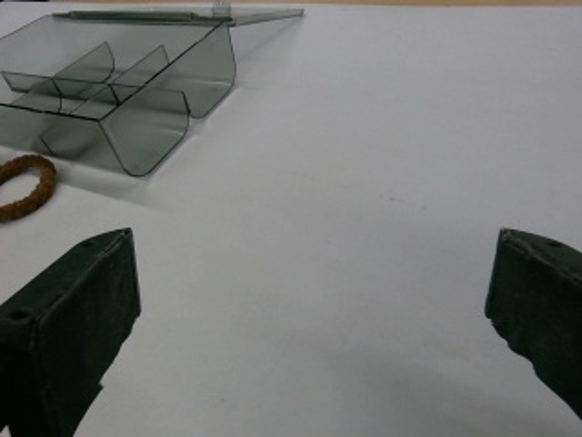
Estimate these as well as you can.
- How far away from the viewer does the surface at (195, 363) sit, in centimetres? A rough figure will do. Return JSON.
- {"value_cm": 14}
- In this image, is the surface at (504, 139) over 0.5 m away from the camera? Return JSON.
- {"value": false}
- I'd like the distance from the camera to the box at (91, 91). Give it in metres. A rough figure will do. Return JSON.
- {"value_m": 0.27}
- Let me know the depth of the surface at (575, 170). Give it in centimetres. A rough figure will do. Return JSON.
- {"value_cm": 19}
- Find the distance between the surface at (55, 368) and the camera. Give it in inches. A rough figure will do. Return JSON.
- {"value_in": 2}
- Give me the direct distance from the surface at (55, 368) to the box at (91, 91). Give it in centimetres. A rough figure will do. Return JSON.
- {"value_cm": 26}
